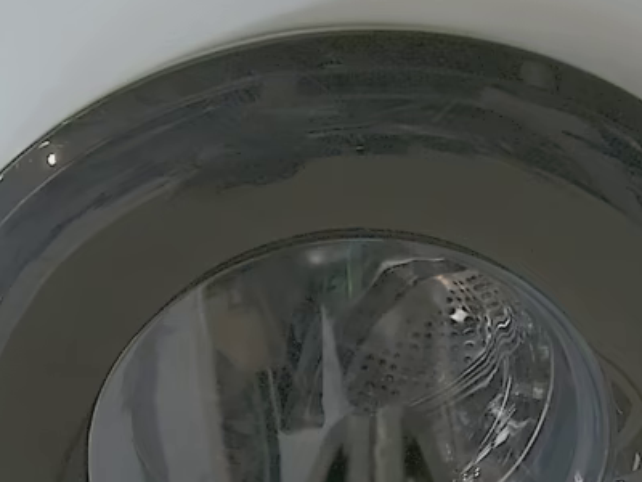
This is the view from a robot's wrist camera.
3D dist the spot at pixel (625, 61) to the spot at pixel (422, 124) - 8.9 cm
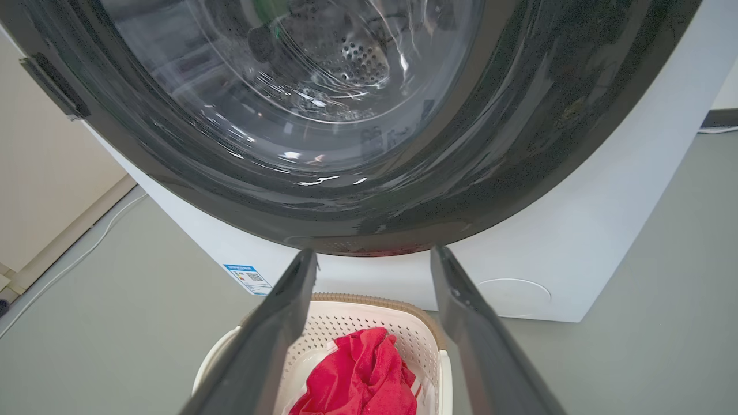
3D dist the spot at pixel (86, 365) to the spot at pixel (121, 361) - 9.7 cm
